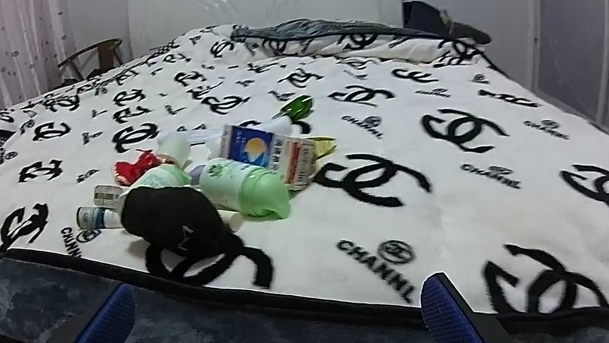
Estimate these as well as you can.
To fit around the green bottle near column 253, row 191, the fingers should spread 4.5 centimeters.
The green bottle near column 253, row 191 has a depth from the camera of 32.1 centimeters.
